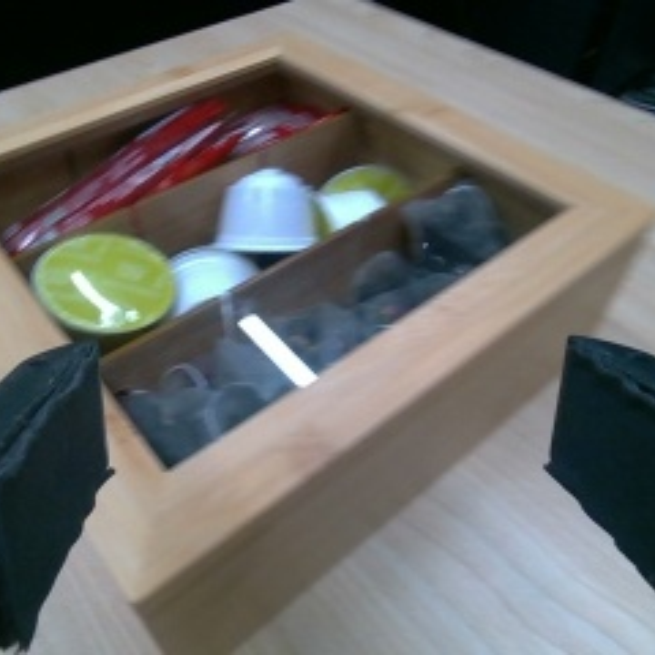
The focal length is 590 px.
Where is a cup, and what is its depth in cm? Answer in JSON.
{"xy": [268, 200], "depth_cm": 25.8}
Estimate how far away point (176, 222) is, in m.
0.269
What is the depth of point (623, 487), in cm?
7.9
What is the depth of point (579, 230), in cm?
22.2
